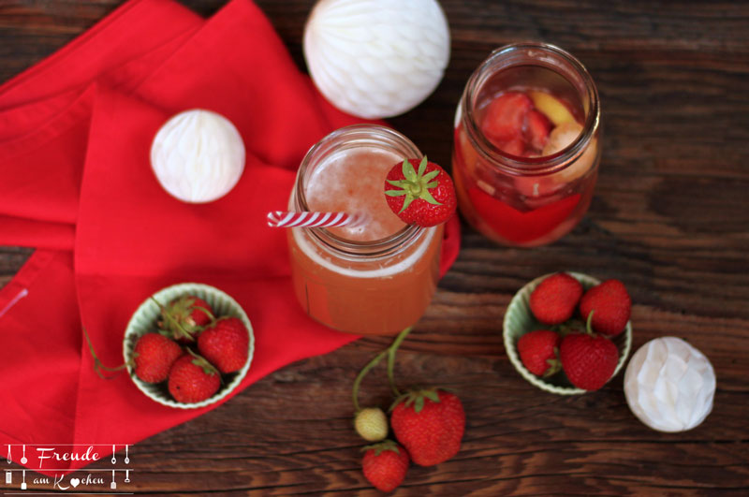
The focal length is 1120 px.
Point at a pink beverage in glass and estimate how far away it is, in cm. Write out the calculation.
Position in the image: (369, 250)
Edges: (345, 128), (374, 332)
Size in the image = √((374 − 345)² + (332 − 128)²) = 206 px
Physical size ≈ 10.8 cm
Depth = focal length × physical size ÷ size in the image = 1120 × 10.8 ÷ 206 = 58.7 cm
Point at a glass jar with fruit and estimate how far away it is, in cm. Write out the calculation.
Position in the image: (527, 144)
Edges: (516, 245), (536, 43)
Size in the image = √((536 − 516)² + (245 − 43)²) = 203 px
Physical size ≈ 11.1 cm
Depth = focal length × physical size ÷ size in the image = 1120 × 11.1 ÷ 203 = 61.2 cm
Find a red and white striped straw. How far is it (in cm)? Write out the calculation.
Position in the image: (312, 219)
Edges: (268, 219), (363, 219)
Size in the image = 363 − 268 = 95 px
Physical size ≈ 4.6 cm
Depth = focal length × physical size ÷ size in the image = 1120 × 4.6 ÷ 95 = 54.2 cm
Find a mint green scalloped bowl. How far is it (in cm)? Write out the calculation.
Position in the image: (530, 323)
Edges: (505, 315), (620, 369)
Size in the image = √((620 − 505)² + (369 − 315)²) = 127 px
Physical size ≈ 7.3 cm
Depth = focal length × physical size ÷ size in the image = 1120 × 7.3 ÷ 127 = 64.4 cm
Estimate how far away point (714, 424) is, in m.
0.652
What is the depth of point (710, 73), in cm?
69.9
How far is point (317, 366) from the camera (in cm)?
66.3
